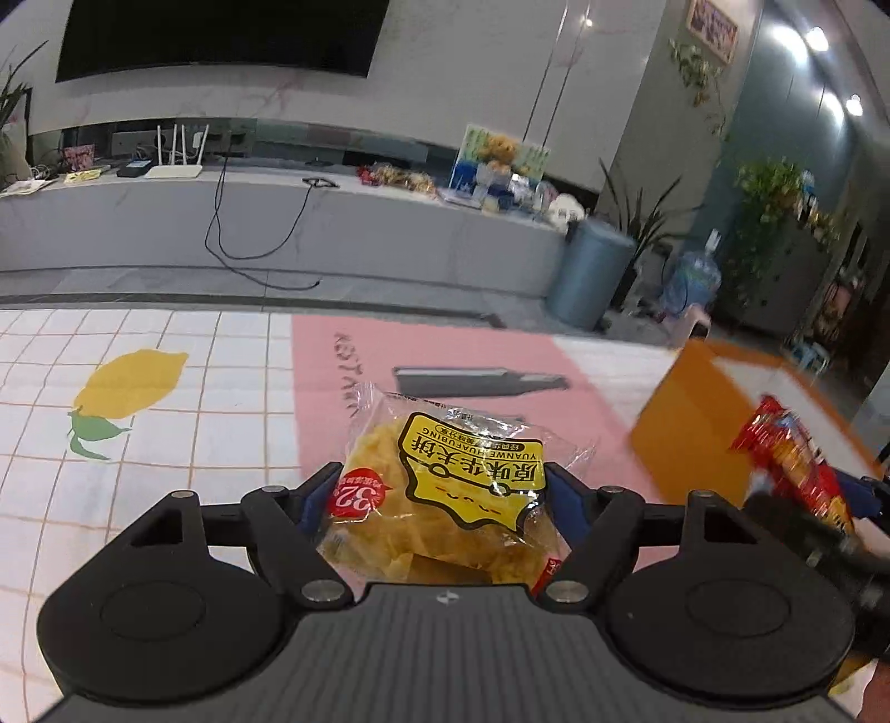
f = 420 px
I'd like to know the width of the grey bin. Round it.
23 cm.
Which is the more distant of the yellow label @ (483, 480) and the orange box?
The orange box.
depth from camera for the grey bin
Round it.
139 cm.
